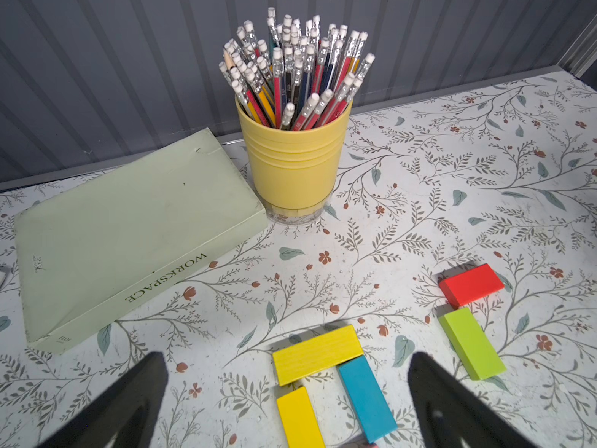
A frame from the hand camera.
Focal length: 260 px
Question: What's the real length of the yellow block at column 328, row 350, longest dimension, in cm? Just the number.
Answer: 8.8

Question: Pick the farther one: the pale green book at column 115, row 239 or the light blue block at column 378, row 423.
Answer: pale green book

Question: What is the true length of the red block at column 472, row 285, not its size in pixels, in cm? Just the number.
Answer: 6.4

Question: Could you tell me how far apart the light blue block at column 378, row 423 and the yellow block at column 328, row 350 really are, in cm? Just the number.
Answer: 6.9

